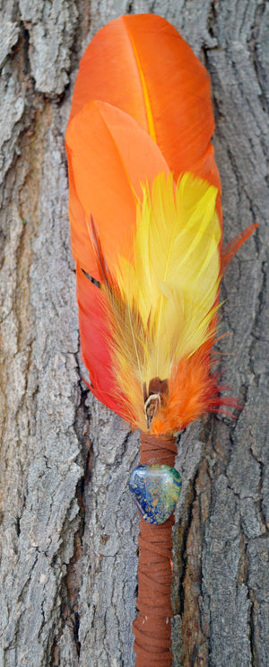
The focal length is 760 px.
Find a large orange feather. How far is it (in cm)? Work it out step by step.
Location: (131, 212)
Edge pixels: (134, 18), (156, 431)
Size in pixels = sqrt((156 - 134)^2 + (431 - 18)^2) = 414 px
Actual size: about 18.7 cm
Distance = focal length * actual size / size in pixels = 760 * 18.7 / 414 = 34.3 cm
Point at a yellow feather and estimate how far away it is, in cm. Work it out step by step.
Location: (165, 285)
Edge pixels: (133, 421), (192, 175)
Size in pixels = sqrt((192 - 133)^2 + (421 - 175)^2) = 253 px
Actual size: about 11.1 cm
Distance = focal length * actual size / size in pixels = 760 * 11.1 / 253 = 33.3 cm
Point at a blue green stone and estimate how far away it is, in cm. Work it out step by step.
Location: (155, 491)
Edge pixels: (153, 465), (158, 524)
Size in pixels = sqrt((158 - 153)^2 + (524 - 465)^2) = 59 px
Actual size: about 2.5 cm
Distance = focal length * actual size / size in pixels = 760 * 2.5 / 59 = 32.2 cm
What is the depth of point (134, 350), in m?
0.333
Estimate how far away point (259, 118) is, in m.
0.432
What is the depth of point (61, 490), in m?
0.357
